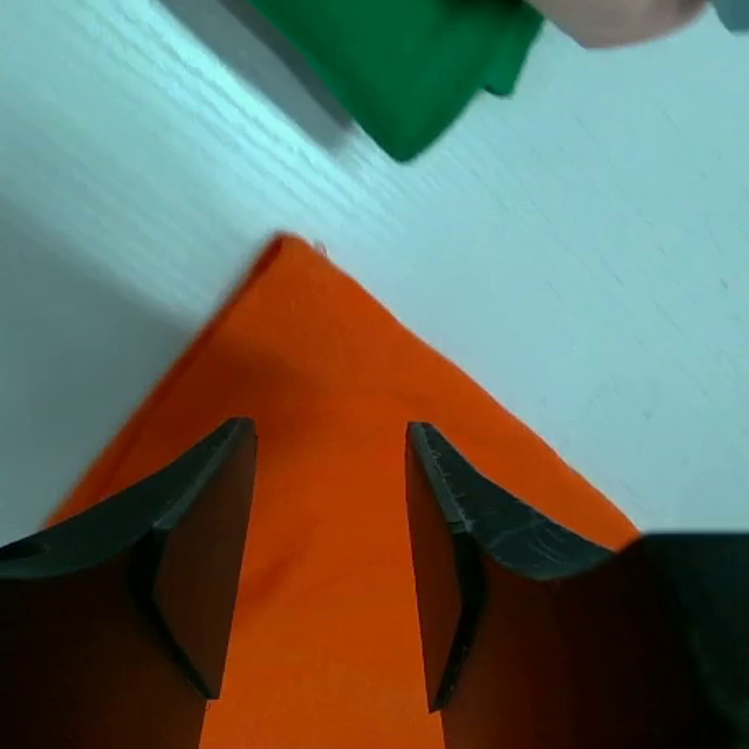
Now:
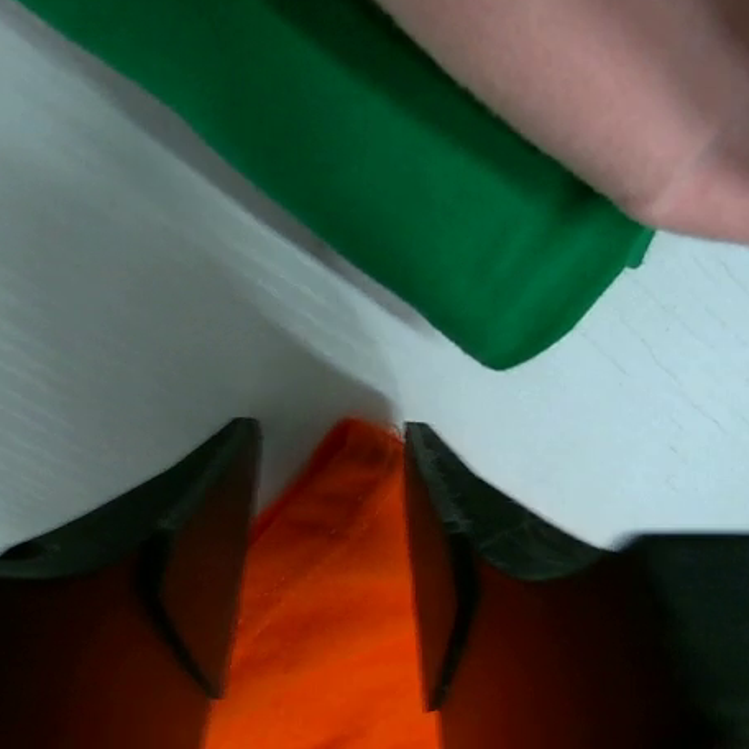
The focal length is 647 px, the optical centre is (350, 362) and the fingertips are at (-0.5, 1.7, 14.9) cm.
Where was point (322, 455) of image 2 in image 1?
[257, 265]
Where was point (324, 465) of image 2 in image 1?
[259, 275]
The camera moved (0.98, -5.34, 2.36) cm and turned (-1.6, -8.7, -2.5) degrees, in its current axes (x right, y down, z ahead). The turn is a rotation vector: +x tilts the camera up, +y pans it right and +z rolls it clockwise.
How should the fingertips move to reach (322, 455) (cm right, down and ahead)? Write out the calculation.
Same point in image 1: (257, 265)
Lens distortion: small
Corrected for the turn = (257, 265) rotated by (1.6, 8.7, 2.5) degrees = (360, 246)
Disparity in y = 246 - 455 = -209 px
Pixels from centre = 246 - 362 = -116 px
Depth = (focal length * move down - pixels from centre * move ahead) / disparity = (647 * (-5.34) - (-116) * 2.36) / (-209) = (-3454.98 - (-273.76)) / (-209) = -3181.22 / (-209) = 15.2 cm
Right of the camera = (x - centre x) * depth / focal length = (322 - 350) * 15.2 / 647 = -0.7 cm
Down from the camera = (y - centre y) * depth / focal length = (455 - 362) * 15.2 / 647 = 2.2 cm
From the fingertips = (right, down, depth) - fingertips = (-0.7, 2.2, 15.2) - (-0.5, 1.7, 14.9) = (-0.2, 0.5, 0.3) cm
Would closing now pinch that exact spot? yes
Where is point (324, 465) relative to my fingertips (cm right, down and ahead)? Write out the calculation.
Same point in image 1: (259, 275)
Lens distortion: small
Corrected for the turn = (259, 275) rotated by (1.6, 8.7, 2.5) degrees = (362, 256)
Disparity in y = 256 - 465 = -209 px
Pixels from centre = 256 - 362 = -106 px
Depth = (focal length * move down - pixels from centre * move ahead) / disparity = (647 * (-5.34) - (-106) * 2.36) / (-209) = (-3454.98 - (-250.16)) / (-209) = -3204.82 / (-209) = 15.3 cm
Right of the camera = (x - centre x) * depth / focal length = (324 - 350) * 15.3 / 647 = -0.6 cm
Down from the camera = (y - centre y) * depth / focal length = (465 - 362) * 15.3 / 647 = 2.4 cm
From the fingertips = (right, down, depth) - fingertips = (-0.6, 2.4, 15.3) - (-0.5, 1.7, 14.9) = (-0.1, 0.7, 0.4) cm
Would closing now pinch that exact spot? yes
